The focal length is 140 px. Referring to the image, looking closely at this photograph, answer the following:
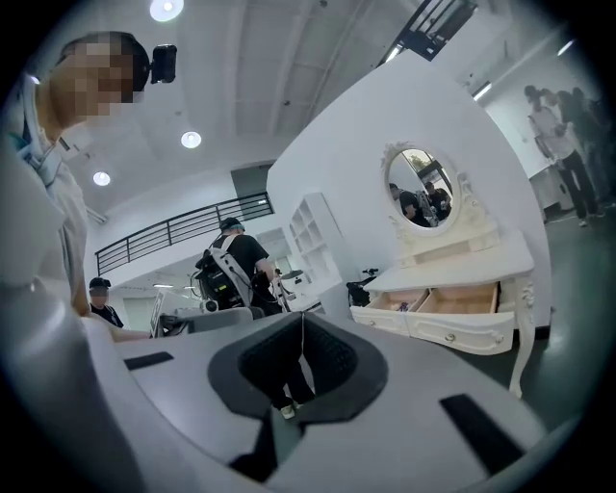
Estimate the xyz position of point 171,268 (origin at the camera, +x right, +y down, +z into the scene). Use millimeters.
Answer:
(-3819, 691, 3237)

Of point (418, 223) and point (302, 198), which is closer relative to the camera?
point (418, 223)

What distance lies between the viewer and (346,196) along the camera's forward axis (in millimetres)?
1481

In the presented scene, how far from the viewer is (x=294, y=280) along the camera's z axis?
9.958ft

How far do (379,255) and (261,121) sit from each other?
5.42 meters

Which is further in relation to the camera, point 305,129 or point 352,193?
point 305,129

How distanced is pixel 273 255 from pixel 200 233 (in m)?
2.16

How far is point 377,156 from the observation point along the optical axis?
0.99 meters

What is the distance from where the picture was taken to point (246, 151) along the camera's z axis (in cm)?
432.3

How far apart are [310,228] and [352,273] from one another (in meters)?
0.79

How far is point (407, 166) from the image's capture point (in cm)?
82.7

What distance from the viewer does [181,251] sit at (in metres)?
3.22

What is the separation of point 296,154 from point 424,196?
187.6cm

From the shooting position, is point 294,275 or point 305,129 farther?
point 294,275

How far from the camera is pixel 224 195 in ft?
13.07

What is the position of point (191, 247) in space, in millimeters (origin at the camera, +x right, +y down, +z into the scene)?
(-3093, 111, 3313)

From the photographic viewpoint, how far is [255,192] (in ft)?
14.01

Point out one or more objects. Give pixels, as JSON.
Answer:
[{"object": "table", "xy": [456, 295]}]
